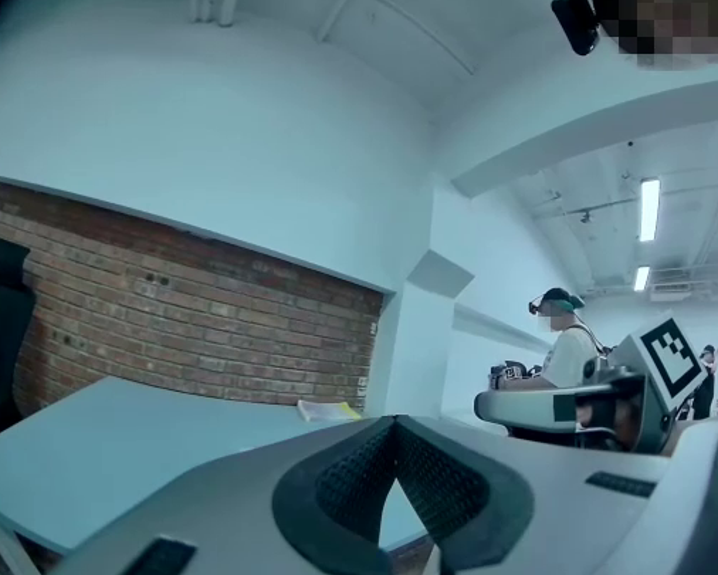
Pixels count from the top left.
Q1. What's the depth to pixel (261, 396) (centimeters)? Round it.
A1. 88 cm

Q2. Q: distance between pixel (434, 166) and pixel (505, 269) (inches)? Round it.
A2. 46 in

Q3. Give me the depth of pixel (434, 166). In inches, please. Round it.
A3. 53 in

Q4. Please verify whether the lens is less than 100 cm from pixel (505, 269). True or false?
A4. False

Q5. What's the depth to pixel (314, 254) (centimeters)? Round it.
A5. 97 cm

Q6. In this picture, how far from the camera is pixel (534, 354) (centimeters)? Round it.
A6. 227 cm

